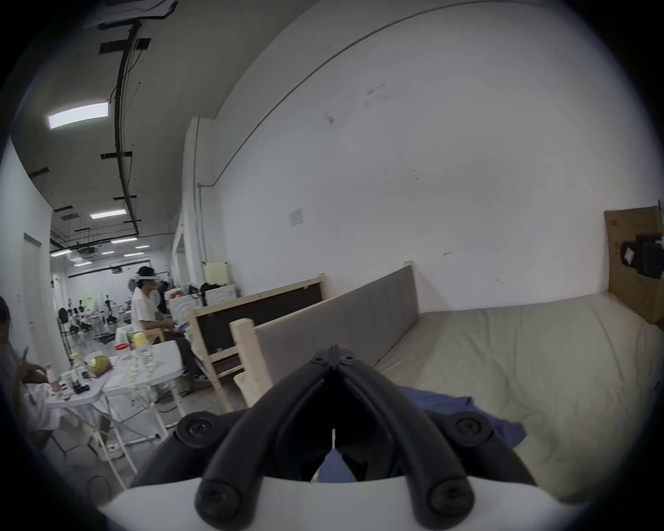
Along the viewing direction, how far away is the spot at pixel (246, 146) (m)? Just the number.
2.60
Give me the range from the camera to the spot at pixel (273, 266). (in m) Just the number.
2.46
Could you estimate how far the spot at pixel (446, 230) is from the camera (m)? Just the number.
1.13
